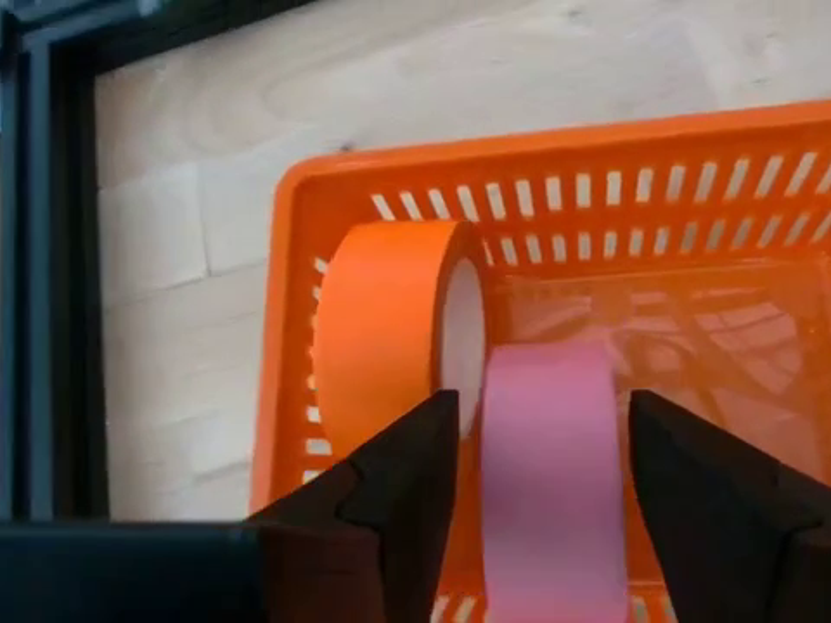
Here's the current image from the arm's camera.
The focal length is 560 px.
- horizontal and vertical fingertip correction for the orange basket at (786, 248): 7.3cm right, 2.0cm up
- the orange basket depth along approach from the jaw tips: 5.7cm
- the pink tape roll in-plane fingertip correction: 0.1cm right, 0.3cm down
